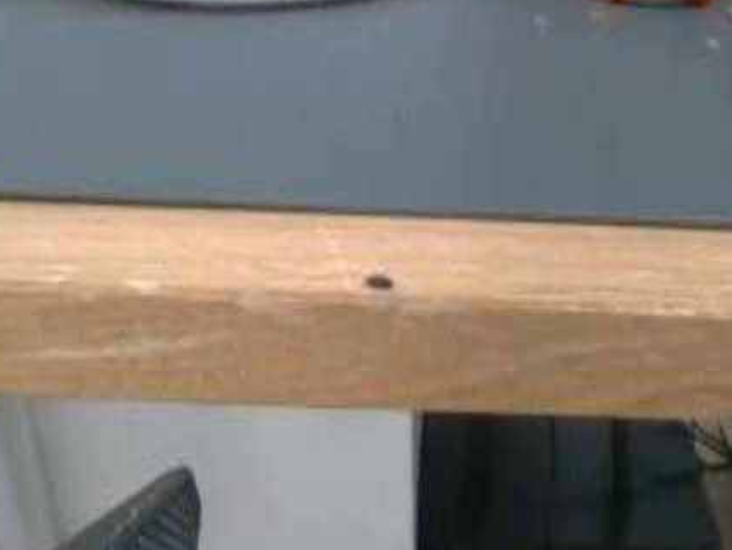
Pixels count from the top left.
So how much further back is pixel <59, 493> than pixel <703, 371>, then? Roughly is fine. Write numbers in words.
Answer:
thirty-six inches
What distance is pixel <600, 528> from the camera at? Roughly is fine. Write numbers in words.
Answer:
forty-six inches
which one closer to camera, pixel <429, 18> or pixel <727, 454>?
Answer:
pixel <429, 18>
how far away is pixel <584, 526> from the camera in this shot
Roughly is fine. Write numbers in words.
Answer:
forty-six inches
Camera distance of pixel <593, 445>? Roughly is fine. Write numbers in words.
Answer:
fifty inches
